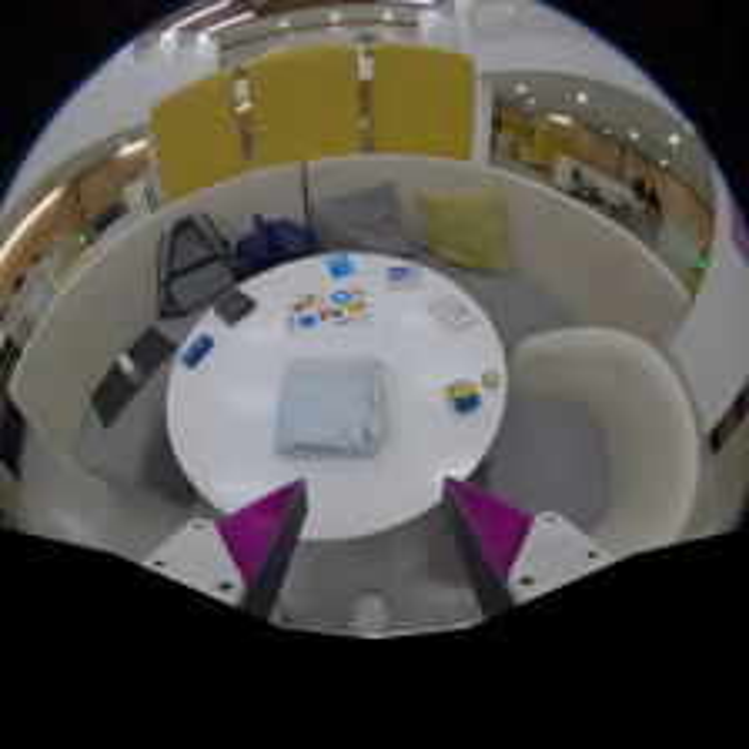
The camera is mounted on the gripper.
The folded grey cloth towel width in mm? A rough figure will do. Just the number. 189
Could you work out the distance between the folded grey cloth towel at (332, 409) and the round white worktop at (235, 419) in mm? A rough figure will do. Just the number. 214
